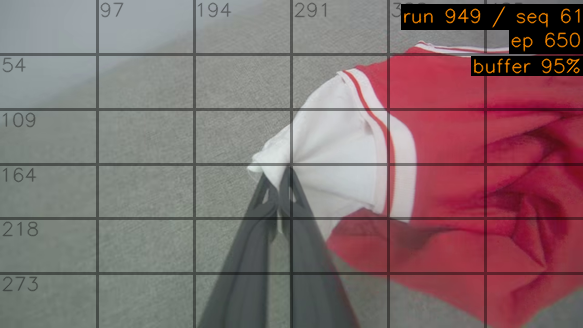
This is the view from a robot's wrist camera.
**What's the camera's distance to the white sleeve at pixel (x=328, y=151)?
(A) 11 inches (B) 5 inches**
B

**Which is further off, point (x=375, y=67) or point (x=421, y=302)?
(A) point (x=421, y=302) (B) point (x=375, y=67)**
B

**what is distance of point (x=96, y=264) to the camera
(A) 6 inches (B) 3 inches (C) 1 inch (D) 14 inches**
A

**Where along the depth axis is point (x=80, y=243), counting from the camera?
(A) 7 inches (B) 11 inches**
A

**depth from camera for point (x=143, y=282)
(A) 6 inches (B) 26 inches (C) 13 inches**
A

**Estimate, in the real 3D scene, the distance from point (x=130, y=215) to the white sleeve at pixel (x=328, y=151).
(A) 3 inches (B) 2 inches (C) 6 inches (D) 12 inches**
C

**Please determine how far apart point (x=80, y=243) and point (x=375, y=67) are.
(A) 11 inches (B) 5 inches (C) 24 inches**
A

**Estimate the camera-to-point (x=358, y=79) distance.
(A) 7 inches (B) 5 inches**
A

